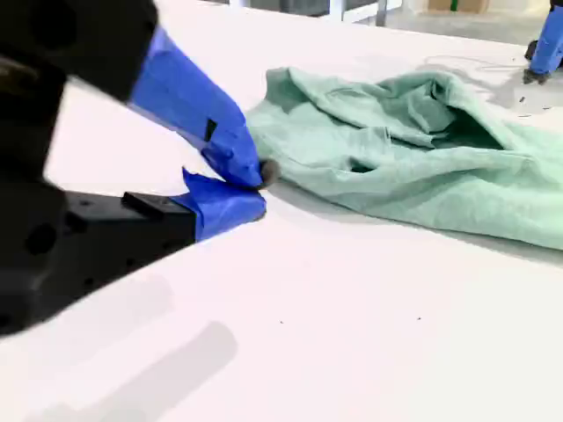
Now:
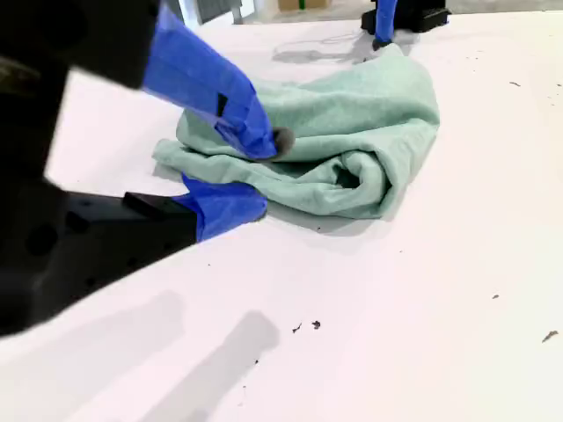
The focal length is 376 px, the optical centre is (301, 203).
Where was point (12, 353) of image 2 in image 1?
[74, 364]
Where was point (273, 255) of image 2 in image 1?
[356, 336]
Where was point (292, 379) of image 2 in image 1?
out of view
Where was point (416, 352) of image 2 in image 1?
out of view
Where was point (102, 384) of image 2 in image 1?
out of view
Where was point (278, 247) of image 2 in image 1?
[364, 327]
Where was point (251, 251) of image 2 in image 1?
[332, 320]
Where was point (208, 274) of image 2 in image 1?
[280, 336]
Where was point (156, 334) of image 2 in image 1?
[208, 396]
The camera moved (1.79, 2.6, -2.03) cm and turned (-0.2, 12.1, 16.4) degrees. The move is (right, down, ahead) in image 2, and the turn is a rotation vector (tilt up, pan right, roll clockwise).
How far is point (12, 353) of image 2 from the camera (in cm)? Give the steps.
Match in image 1: (74, 364)
Lens distortion: too large to triangulate
Depth ≈ 13.8 cm
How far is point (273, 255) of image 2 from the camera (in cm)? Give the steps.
Match in image 1: (356, 336)
Lens distortion: too large to triangulate
Depth ≈ 16.9 cm
